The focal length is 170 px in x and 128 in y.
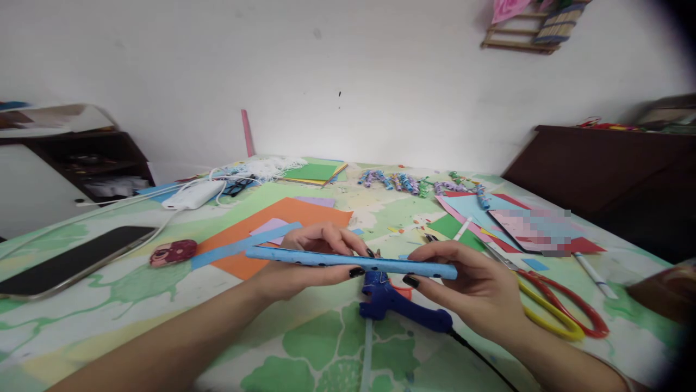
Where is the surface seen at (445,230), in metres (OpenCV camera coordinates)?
(0.216, 0.101, 0.388)

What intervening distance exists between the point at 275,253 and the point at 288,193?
0.385m

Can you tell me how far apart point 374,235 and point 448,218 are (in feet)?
0.718

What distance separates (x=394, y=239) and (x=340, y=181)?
0.352 m

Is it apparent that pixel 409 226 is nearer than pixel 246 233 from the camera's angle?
No

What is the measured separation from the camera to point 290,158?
2.323ft

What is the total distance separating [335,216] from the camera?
0.414 metres

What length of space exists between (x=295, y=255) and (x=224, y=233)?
0.278 meters

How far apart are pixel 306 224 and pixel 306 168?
40.5cm

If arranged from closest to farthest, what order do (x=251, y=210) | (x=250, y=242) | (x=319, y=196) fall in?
(x=250, y=242) → (x=251, y=210) → (x=319, y=196)

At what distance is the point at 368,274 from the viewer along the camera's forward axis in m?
0.247

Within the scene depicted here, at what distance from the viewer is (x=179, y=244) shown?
28.1 cm

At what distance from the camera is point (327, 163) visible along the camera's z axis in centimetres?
77.5

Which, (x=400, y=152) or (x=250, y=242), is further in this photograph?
(x=400, y=152)

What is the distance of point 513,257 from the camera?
1.083ft

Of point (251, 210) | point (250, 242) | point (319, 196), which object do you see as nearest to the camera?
point (250, 242)

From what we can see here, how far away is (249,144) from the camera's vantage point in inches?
33.54

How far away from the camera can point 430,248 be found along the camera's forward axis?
0.155 meters

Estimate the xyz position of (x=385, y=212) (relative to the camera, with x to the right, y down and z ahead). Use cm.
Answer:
(9.1, 5.2, 44.4)

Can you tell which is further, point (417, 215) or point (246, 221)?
point (417, 215)

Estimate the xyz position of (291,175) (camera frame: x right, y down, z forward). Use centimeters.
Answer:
(-21.5, -10.7, 62.3)

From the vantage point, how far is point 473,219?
17.28 inches

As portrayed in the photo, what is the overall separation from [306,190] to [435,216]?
38.3 cm
